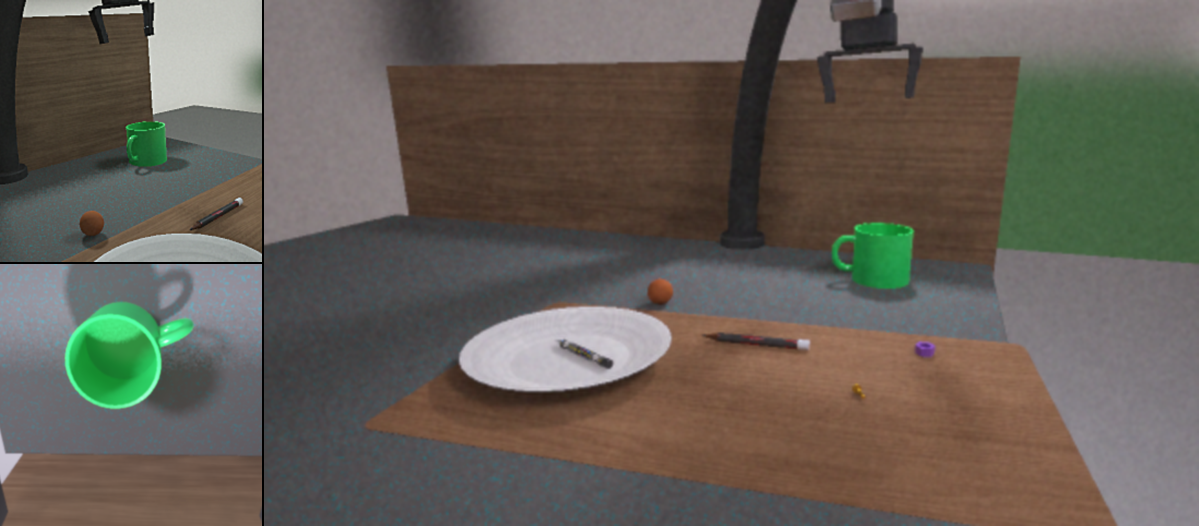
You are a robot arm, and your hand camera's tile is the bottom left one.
What's the spatial distance between the point at (174, 313) and the mug @ (119, 354) in centimeters?
Answer: 7.6
Calculate the distance from the point at (131, 356) to the point at (215, 522). Measure in centimeters.
Answer: 21.9
If I'm looking through this camera, how far away is the mug @ (119, 354) in centimeters?
Answer: 40.0
Tell me how far into the scene the point at (174, 313) sits, measured from the camera. Measure in centimeters.
Answer: 38.2
